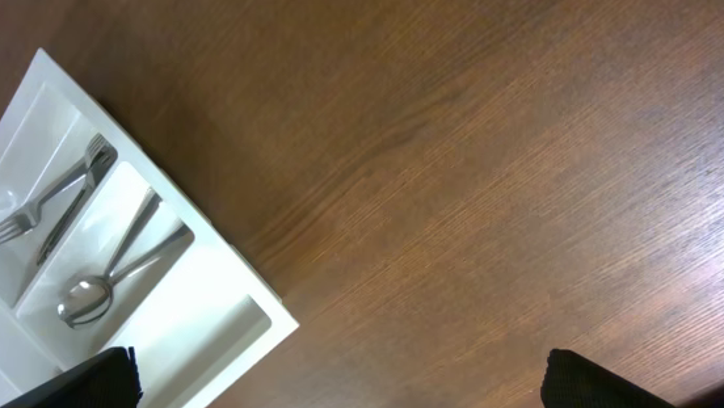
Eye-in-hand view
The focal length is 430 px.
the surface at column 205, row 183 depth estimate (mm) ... 407
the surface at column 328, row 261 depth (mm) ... 397
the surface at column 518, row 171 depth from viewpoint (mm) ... 349
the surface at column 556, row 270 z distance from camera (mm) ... 359
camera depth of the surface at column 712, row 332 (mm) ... 345
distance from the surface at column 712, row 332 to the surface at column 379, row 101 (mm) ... 320
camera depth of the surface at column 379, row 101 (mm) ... 360
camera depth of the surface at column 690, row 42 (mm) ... 310
